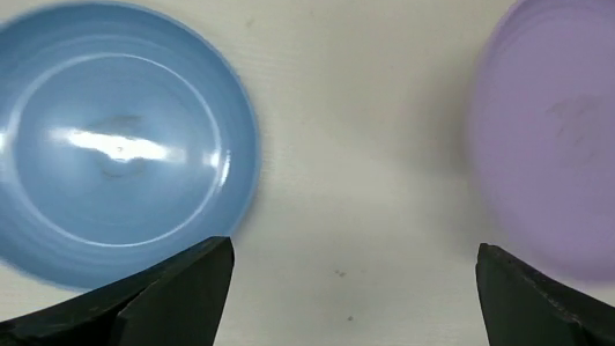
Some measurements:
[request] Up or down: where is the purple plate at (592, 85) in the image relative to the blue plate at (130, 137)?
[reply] Up.
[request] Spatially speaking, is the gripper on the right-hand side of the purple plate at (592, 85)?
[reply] No.
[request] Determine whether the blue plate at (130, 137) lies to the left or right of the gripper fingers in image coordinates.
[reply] Left.
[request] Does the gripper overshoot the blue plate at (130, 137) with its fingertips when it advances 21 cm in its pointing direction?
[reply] Yes.
